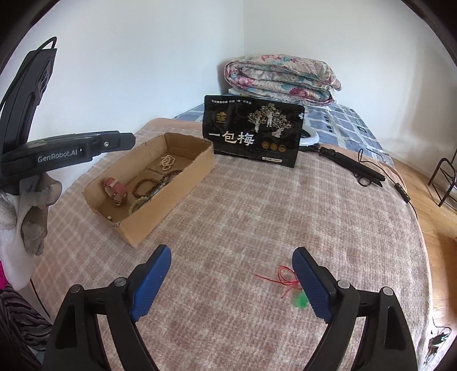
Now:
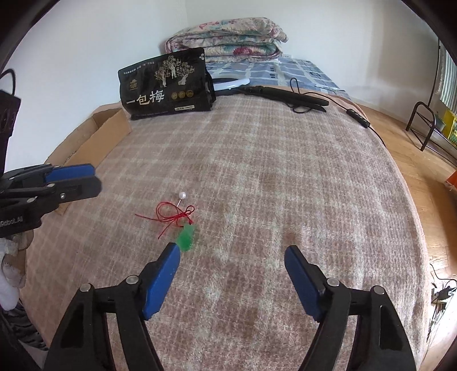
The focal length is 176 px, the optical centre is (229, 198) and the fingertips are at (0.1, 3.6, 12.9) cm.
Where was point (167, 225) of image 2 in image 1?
[289, 288]
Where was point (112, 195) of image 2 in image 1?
[217, 247]
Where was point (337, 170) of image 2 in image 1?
[390, 247]
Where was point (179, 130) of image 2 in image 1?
[273, 187]
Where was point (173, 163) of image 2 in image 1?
[279, 225]
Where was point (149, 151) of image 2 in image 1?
[248, 203]
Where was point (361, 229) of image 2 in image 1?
[399, 291]
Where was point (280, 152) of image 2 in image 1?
[357, 230]
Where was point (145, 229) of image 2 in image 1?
[265, 289]
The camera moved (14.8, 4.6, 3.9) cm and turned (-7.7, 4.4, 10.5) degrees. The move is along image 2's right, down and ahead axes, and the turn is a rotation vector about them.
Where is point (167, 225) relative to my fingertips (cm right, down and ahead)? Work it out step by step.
Same point in image 1: (289, 288)
Lens distortion: too large to triangulate
Depth ≈ 18.5 cm
Right of the camera ≈ -6.9 cm
Down from the camera ≈ 3.0 cm
From the fingertips = (right, down, depth) - fingertips = (-6.9, 3.0, 18.5) - (0.1, 3.6, 12.9) = (-7.0, -0.6, 5.6) cm
Between the fingers? no
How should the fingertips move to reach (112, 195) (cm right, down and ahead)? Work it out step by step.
Same point in image 1: (217, 247)
Lens distortion: too large to triangulate
Depth ≈ 22.2 cm
Right of the camera ≈ -17.7 cm
Down from the camera ≈ -0.4 cm
From the fingertips = (right, down, depth) - fingertips = (-17.7, -0.4, 22.2) - (0.1, 3.6, 12.9) = (-17.8, -4.0, 9.3) cm
Between the fingers? no
